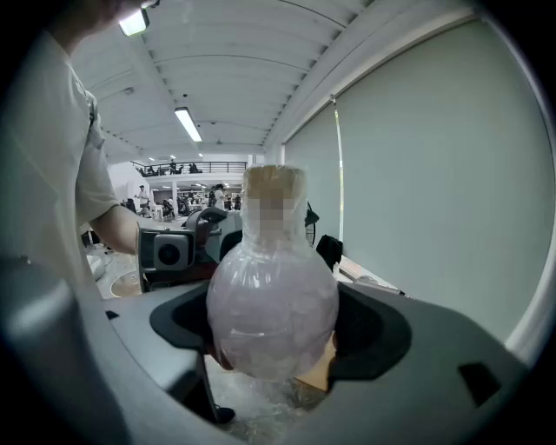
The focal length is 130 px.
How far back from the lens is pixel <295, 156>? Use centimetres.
258 centimetres
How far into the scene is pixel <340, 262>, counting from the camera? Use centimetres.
157 centimetres
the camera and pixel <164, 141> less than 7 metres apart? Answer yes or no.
yes
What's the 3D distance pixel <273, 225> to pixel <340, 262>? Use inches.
71 inches
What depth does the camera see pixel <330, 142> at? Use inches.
61 inches
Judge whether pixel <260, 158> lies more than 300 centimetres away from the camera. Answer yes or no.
yes
